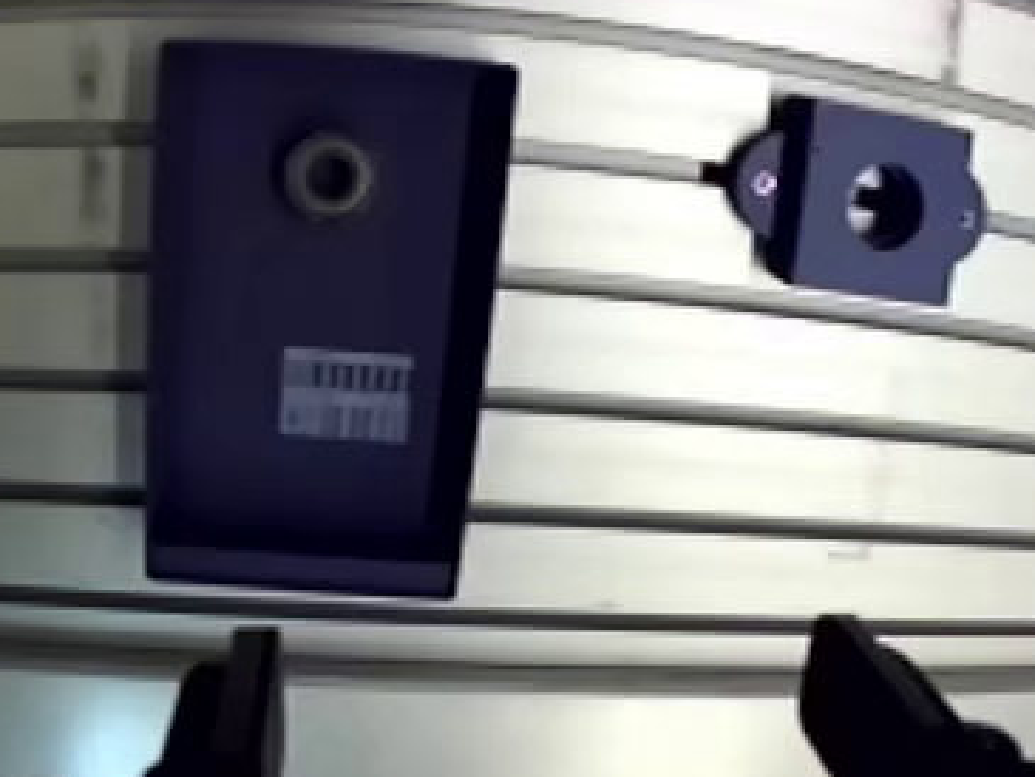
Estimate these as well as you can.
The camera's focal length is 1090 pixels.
Comparing the dark rectangular tray and the white barcode label, the one that measures more along its longest axis is the dark rectangular tray.
To grasp the bearing, the gripper must open about 0.033 metres.
The real width of the white barcode label is roughly 0.036 metres.
The span of the dark rectangular tray from edge to edge is 0.127 metres.
The dark housing appears at a camera distance of 0.398 metres.
